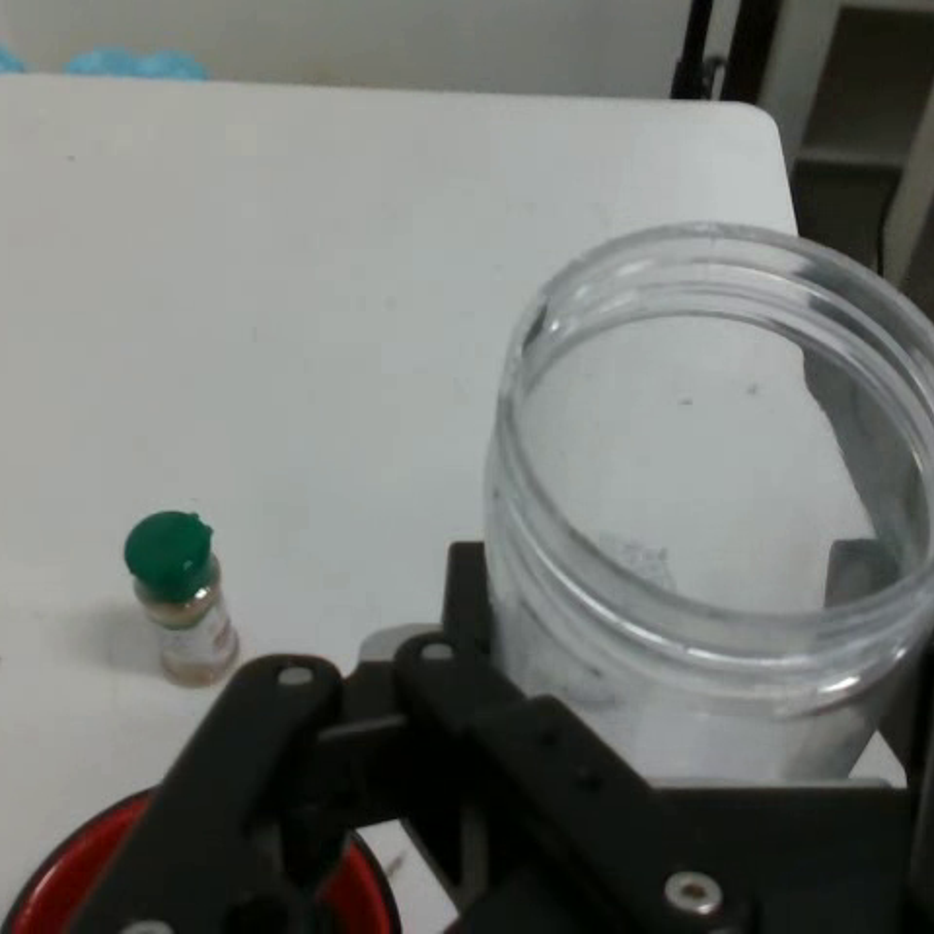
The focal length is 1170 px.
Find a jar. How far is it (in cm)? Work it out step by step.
Position in the image: (174, 565)
Opposite edges: (145, 607), (221, 589)
Size in pixels = √((221 - 145)² + (607 - 589)²) = 78 px
Physical size ≈ 3.3 cm
Depth = focal length × physical size / size in pixels = 1170 × 3.3 / 78 = 49.5 cm
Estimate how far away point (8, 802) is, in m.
0.545
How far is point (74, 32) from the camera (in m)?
1.228
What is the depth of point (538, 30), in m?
1.240
